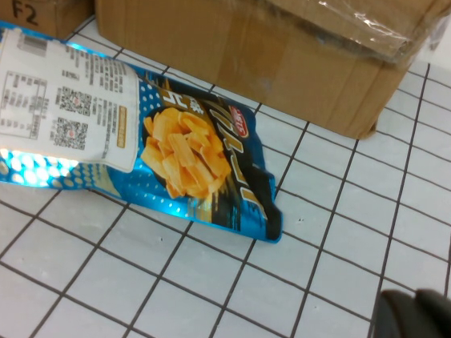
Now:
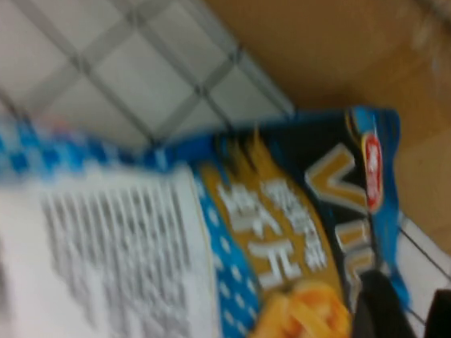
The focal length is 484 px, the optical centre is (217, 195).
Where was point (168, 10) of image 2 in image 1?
[116, 58]
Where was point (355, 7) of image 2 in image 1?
[202, 6]
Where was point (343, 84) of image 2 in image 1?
[225, 54]
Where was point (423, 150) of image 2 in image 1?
[286, 71]
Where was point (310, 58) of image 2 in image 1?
[201, 49]
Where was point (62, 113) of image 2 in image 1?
hidden
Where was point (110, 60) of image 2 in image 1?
hidden
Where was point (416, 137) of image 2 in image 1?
[277, 64]
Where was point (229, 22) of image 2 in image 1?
[154, 52]
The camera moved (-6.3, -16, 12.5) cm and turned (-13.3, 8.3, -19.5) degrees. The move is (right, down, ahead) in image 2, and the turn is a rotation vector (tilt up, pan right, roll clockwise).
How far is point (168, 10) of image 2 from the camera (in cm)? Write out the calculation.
In image 1: (116, 58)
Lens distortion: small
Corrected for the turn = (116, 58) rotated by (13.3, -8.3, 19.5) degrees = (107, -125)
Disparity in y = -125 - 10 = -135 px
Pixels from centre = -125 - 195 = -320 px
Depth = (focal length * move down - pixels from centre * move ahead) / disparity = (484 * (-16) - (-320) * 12.5) / (-135) = (-7744 - (-4000)) / (-135) = -3744 / (-135) = 27.7 cm
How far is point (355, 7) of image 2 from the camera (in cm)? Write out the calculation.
In image 1: (202, 6)
Lens distortion: small
Corrected for the turn = (202, 6) rotated by (13.3, -8.3, 19.5) degrees = (220, -144)
Disparity in y = -144 - 7 = -151 px
Pixels from centre = -144 - 195 = -339 px
Depth = (focal length * move down - pixels from centre * move ahead) / disparity = (484 * (-16) - (-339) * 12.5) / (-151) = (-7744 - (-4237.5)) / (-151) = -3506.5 / (-151) = 23.2 cm
